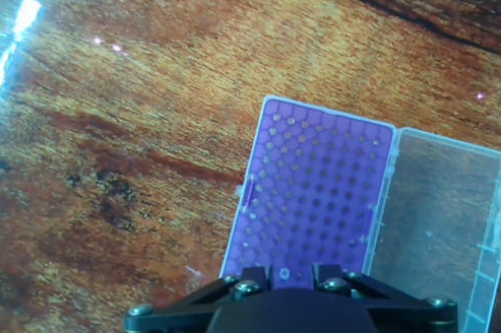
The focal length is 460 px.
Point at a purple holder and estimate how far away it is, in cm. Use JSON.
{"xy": [312, 194], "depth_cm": 27.4}
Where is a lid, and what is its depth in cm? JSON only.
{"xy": [439, 241], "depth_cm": 31.5}
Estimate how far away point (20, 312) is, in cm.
31.9
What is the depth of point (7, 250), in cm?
32.2
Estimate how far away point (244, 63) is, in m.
0.326
